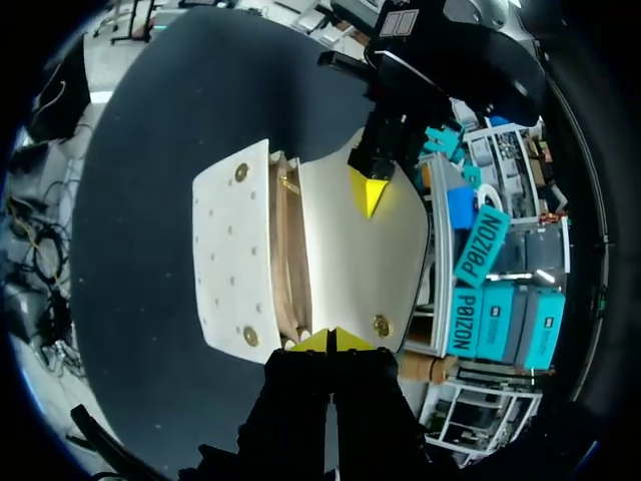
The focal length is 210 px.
Question: What is the true 3D distance from pixel (408, 183) to pixel (381, 181), in cm?
Answer: 2.0

Question: Is pixel (418, 390) nearer the camera than the bag at (231, 252), or is it the reverse?
Answer: bag at (231, 252)

Question: Estimate the distance between the camera and pixel (381, 181). In cm, please.
Answer: 14.0

Question: Is pixel (376, 327) less than 26 centimetres from the camera? Yes or no?
Answer: yes

Question: Judge whether pixel (317, 257) lies more than 9 centimetres away from the camera. Yes or no?
Answer: yes

Question: Identify whichever of pixel (408, 183) and pixel (240, 148) lies farther from the camera.
Answer: pixel (240, 148)

